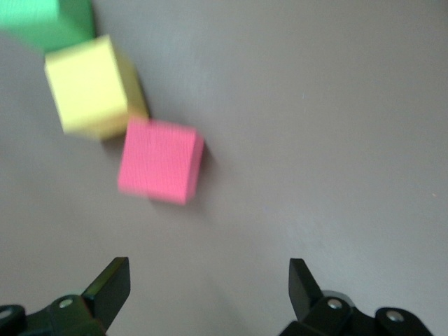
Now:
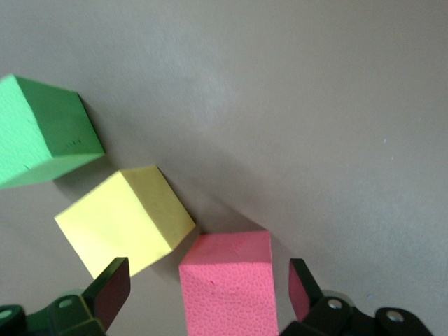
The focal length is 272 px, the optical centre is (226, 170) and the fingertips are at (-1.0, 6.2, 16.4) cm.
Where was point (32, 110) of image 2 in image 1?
out of view
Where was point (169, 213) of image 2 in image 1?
[134, 95]
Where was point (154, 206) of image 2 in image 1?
[125, 79]
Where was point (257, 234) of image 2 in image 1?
[189, 127]
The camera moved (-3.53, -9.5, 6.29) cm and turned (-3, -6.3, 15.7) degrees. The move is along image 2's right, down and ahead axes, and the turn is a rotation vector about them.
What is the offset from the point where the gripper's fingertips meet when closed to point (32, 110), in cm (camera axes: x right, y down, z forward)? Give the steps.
Same point in image 1: out of view, so can't triangulate
Depth ≈ 17.8 cm
Right of the camera = (x - centre x) × depth / focal length = (32 - 226) × 17.8 / 272 = -12.7 cm
Down from the camera = (y - centre y) × depth / focal length = (110 - 170) × 17.8 / 272 = -3.9 cm
From the fingertips = (right, down, depth) - fingertips = (-12.7, -3.9, 17.8) - (-1.0, 6.2, 16.4) = (-11.7, -10.1, 1.4) cm
Between the fingers? no
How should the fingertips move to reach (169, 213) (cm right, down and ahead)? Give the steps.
Same point in image 1: (134, 95)
Lens distortion: small
Corrected for the turn = (134, 95) rotated by (3, 6.3, -15.7) degrees = (147, 106)
Parallax in y = 106 - 213 = -107 px
Pixels from centre = 106 - 170 = -64 px
Depth = (focal length × move down - pixels from centre × move ahead) / parallax = (272 × (-9.5) - (-64) × 6.29) / (-107) = (-2584 - (-402.56)) / (-107) = -2181.44 / (-107) = 20.4 cm
Right of the camera = (x - centre x) × depth / focal length = (169 - 226) × 20.4 / 272 = -4.3 cm
Down from the camera = (y - centre y) × depth / focal length = (213 - 170) × 20.4 / 272 = 3.2 cm
From the fingertips = (right, down, depth) - fingertips = (-4.3, 3.2, 20.4) - (-1.0, 6.2, 16.4) = (-3.3, -3.0, 4.0) cm
Between the fingers? no
